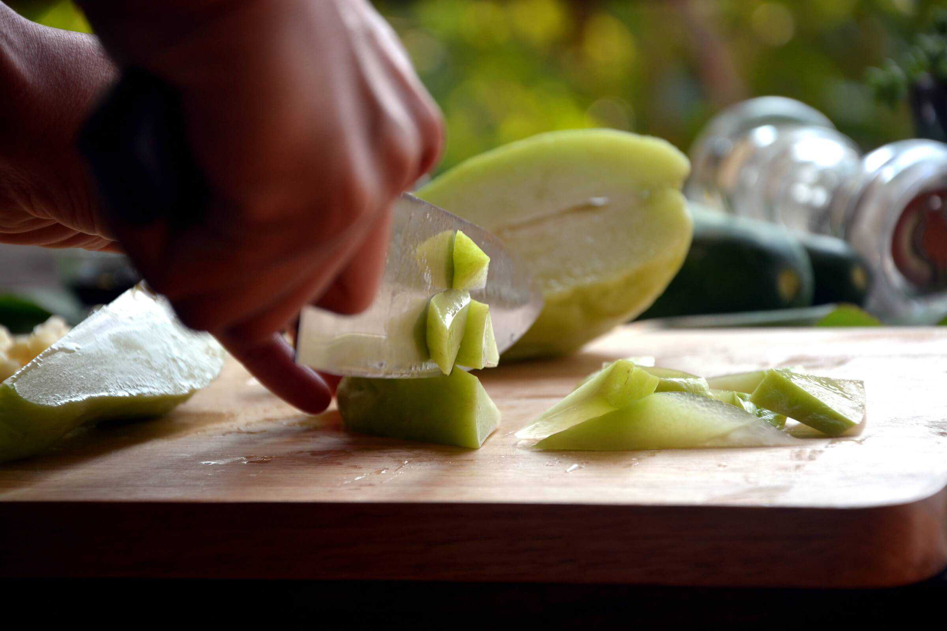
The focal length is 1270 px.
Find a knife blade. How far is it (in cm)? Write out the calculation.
Pixel: (409, 301)
Edge pixels: (297, 359), (515, 255)
Span in pixels = √((515 - 297)² + (359 - 255)²) = 242 px
True span ≈ 8.0 cm
Depth = focal length × true span / span in pixels = 1270 × 8.0 / 242 = 42.0 cm
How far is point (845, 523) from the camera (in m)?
0.34
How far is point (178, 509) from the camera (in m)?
0.37
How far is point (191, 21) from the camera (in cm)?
29.1
